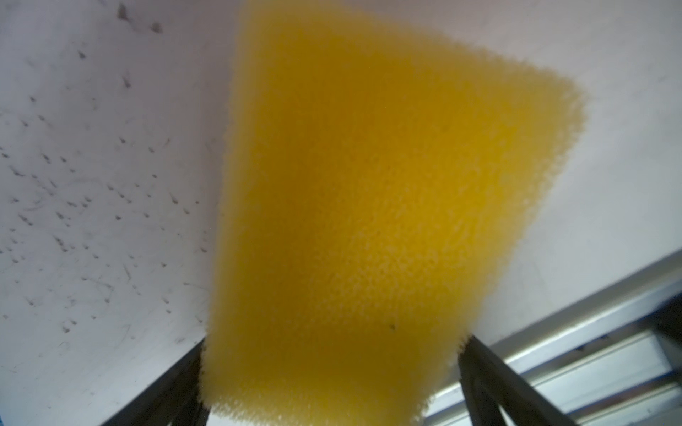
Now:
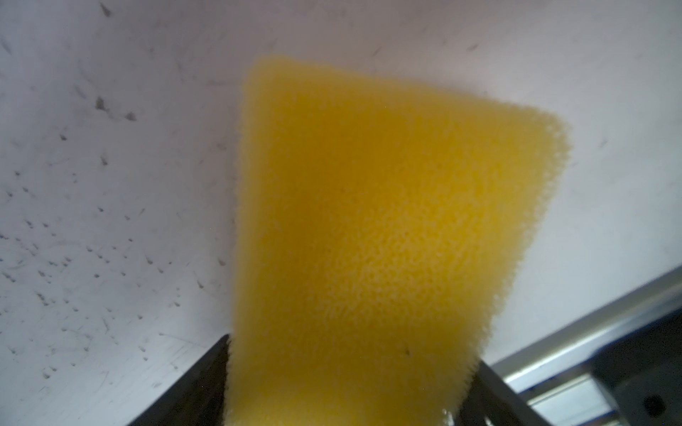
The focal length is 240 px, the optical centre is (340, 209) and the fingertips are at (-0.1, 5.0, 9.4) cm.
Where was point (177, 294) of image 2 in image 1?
[204, 238]
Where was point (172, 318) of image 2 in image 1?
[198, 266]
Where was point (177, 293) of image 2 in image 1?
[204, 237]
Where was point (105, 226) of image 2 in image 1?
[127, 160]
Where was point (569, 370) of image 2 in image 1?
[624, 328]
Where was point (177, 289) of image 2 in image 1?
[204, 232]
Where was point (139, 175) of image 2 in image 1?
[164, 99]
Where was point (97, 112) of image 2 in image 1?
[120, 22]
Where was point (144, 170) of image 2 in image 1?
[170, 92]
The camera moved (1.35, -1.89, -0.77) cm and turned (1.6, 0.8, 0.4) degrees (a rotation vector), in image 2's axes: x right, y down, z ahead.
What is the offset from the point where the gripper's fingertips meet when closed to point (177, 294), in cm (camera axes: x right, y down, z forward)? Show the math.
Same point in image 1: (204, 238)
Lens distortion: small
Without the rotation = (204, 238) rotated by (-1.6, -0.8, -0.4) degrees = (199, 246)
Disparity in y = 246 − 294 = -48 px
Pixels from centre = 246 − 209 = 37 px
Depth = (focal length × move down − pixels from centre × move ahead) ÷ disparity = (240 × (-1.89) − 37 × (-0.77)) ÷ (-48) = (-453.6 − (-28.49)) ÷ (-48) = -425.11 ÷ (-48) = 8.9 cm
Right of the camera ≈ -6.1 cm
Down from the camera ≈ 2.9 cm
Offset = (right, down, depth) − fingertips = (-6.1, 2.9, 8.9) − (-0.1, 5.0, 9.4) = (-6.0, -2.1, -0.5) cm
Would closing now pinch that exact spot? no
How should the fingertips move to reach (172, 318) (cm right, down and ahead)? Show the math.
Same point in image 1: (198, 266)
Lens distortion: small
Without the rotation = (198, 266) rotated by (-1.6, -0.8, -0.4) degrees = (193, 275)
Disparity in y = 275 − 318 = -43 px
Pixels from centre = 275 − 209 = 66 px
Depth = (focal length × move down − pixels from centre × move ahead) ÷ disparity = (240 × (-1.89) − 66 × (-0.77)) ÷ (-43) = (-453.6 − (-50.82)) ÷ (-43) = -402.78 ÷ (-43) = 9.4 cm
Right of the camera ≈ -6.6 cm
Down from the camera ≈ 4.0 cm
Offset = (right, down, depth) − fingertips = (-6.6, 4.0, 9.4) − (-0.1, 5.0, 9.4) = (-6.5, -1.0, 0.0) cm
Would closing now pinch that exact spot? no
